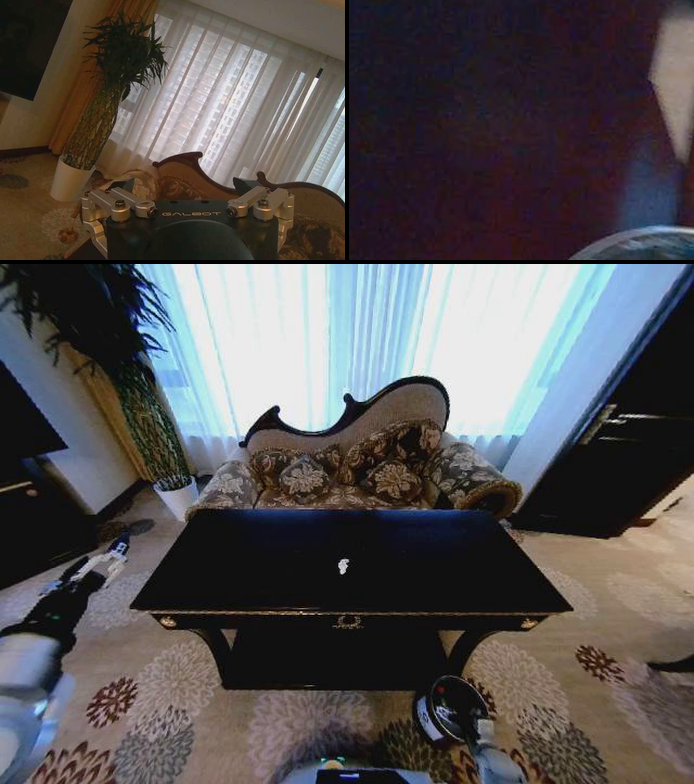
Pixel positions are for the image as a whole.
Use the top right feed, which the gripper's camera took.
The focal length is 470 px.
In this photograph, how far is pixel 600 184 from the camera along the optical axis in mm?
643

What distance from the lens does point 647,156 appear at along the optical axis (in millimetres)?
679

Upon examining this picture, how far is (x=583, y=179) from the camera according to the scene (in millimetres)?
649

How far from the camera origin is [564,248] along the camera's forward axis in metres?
0.576

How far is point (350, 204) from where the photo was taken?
62.1 cm

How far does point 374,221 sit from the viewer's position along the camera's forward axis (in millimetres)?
605

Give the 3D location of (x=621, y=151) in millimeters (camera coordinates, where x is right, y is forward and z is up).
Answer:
(145, 682, -32)

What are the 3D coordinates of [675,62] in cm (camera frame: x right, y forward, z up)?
(31.9, 98.2, 13.8)

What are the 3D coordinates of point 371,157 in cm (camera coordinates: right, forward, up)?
(-20.6, 66.2, -4.0)

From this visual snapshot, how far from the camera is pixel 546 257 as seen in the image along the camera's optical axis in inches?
22.39

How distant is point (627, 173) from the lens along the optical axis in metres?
0.656

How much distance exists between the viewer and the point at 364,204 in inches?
24.44
